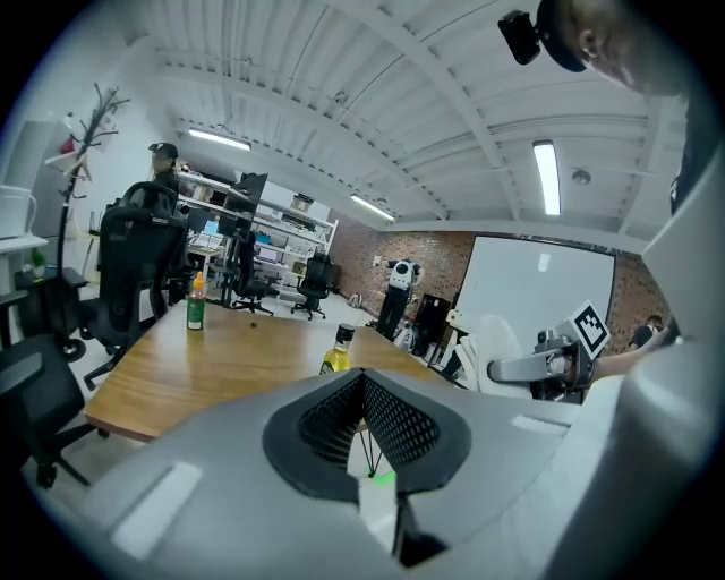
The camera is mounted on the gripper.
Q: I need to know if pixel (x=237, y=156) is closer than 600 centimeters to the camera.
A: yes
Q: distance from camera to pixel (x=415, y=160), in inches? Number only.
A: 88.7
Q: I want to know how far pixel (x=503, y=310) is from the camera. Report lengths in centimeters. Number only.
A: 112.5
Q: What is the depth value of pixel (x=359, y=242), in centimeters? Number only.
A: 597.6
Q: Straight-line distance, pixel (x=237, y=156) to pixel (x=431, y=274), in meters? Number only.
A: 4.881
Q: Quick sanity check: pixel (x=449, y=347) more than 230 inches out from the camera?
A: no
